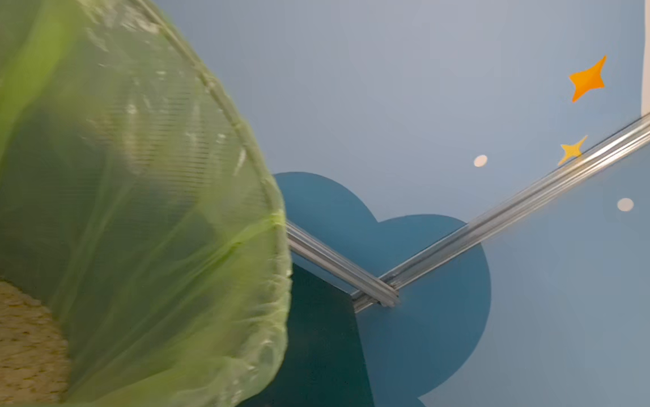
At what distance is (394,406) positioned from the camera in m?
0.726

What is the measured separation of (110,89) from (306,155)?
1.183ft

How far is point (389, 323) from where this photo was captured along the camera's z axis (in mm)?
811

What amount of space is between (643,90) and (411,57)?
417 mm

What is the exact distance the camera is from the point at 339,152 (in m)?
0.612

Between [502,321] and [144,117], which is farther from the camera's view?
[502,321]

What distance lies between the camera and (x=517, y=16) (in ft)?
1.590

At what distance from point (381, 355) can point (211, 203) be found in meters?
0.640

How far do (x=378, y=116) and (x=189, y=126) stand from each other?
35.0 cm

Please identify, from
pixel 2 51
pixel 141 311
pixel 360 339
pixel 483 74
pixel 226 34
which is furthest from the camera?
pixel 360 339

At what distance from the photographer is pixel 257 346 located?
0.181 metres

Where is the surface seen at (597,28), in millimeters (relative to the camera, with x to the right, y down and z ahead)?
(371, -221, 506)

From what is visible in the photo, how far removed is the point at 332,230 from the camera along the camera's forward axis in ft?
2.420

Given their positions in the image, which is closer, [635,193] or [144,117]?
[144,117]

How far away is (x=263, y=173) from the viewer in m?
0.261

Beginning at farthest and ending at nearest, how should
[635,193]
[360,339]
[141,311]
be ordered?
1. [360,339]
2. [635,193]
3. [141,311]

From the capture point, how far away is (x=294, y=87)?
52.7 centimetres

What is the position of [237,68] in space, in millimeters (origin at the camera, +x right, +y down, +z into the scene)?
(-100, -146, 504)

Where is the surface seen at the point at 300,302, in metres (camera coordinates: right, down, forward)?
(-0.043, 0.176, 0.703)

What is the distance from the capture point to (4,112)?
264mm

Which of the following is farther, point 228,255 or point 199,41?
point 199,41

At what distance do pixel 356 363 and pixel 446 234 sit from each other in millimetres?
317

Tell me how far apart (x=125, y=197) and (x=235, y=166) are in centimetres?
8.4
